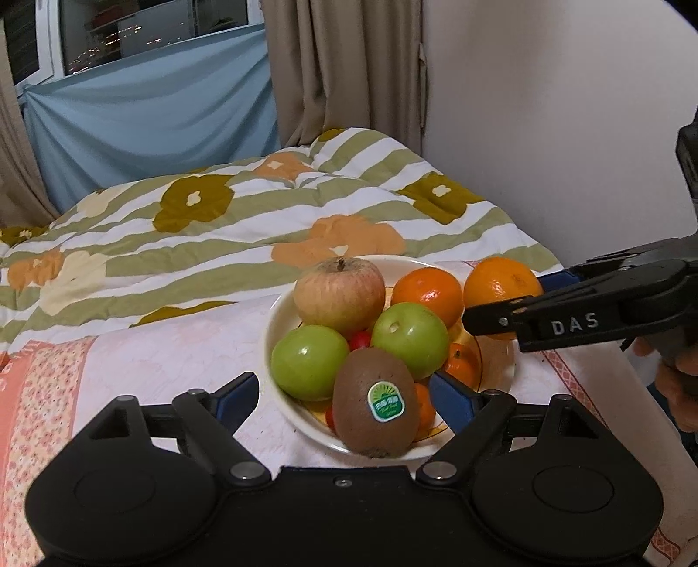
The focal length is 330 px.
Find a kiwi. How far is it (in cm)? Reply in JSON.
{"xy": [376, 408], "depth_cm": 16.1}
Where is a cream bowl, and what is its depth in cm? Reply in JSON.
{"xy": [279, 314], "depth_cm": 26.9}
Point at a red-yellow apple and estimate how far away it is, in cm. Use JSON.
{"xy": [339, 295], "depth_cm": 23.7}
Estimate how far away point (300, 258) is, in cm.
66.4
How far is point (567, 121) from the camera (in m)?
0.618
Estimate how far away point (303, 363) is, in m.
0.210
